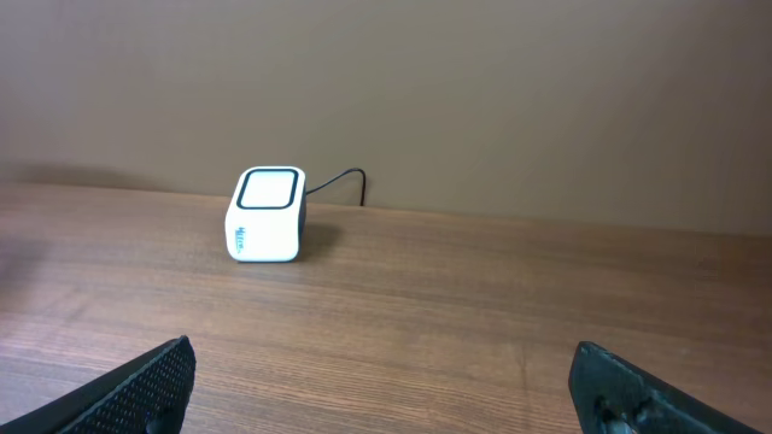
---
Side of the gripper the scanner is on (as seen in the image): left
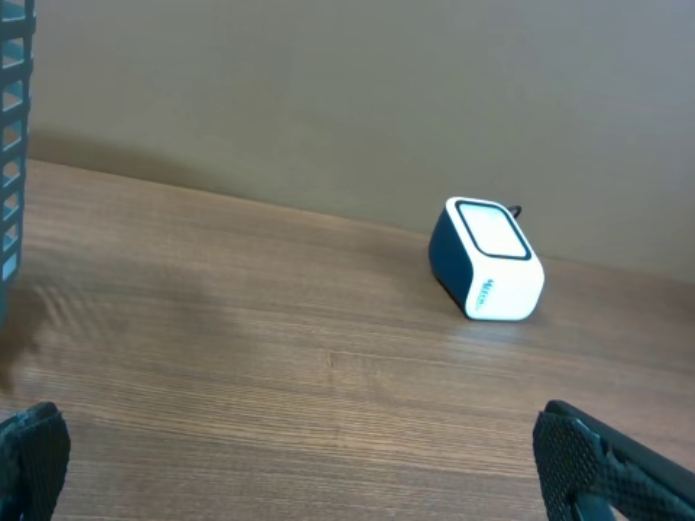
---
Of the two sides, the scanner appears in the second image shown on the right.
